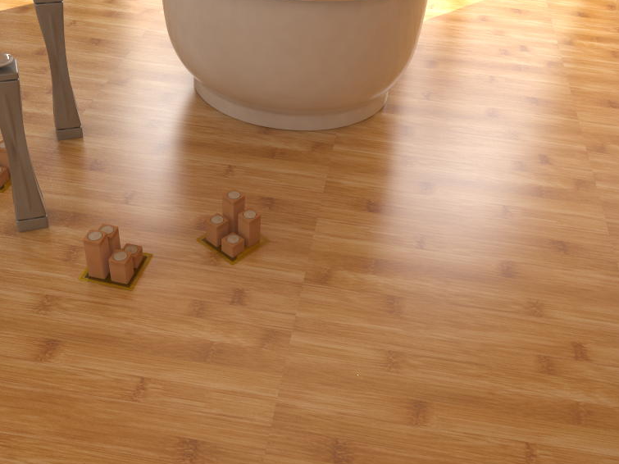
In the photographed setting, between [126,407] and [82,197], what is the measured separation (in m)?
0.75

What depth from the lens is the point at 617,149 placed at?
2.46 meters

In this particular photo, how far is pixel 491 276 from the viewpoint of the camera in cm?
192

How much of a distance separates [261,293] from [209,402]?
1.15 feet

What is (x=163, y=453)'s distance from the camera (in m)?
1.45

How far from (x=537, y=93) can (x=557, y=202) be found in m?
0.69

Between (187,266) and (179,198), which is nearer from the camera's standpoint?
(187,266)

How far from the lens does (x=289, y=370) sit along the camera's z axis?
1.63 metres

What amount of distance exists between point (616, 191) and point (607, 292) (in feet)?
1.62

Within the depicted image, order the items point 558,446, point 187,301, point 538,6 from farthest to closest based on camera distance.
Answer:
point 538,6, point 187,301, point 558,446

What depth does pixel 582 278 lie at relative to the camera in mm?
1947

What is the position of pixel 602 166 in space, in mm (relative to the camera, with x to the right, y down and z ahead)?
(953, -215, 2377)

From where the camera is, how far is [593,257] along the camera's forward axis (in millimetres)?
2019

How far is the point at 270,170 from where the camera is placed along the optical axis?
7.28 feet

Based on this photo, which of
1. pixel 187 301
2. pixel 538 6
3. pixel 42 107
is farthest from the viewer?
pixel 538 6

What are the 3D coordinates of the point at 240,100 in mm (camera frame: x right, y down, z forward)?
(-219, -418, 2306)

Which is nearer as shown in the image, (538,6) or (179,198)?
(179,198)

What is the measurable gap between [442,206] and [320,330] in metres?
0.64

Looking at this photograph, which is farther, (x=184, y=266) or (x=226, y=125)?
(x=226, y=125)

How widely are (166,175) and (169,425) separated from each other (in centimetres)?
88

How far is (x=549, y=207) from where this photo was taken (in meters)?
2.18

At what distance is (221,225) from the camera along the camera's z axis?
6.23ft

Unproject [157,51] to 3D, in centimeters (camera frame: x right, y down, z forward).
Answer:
(-58, -69, 276)
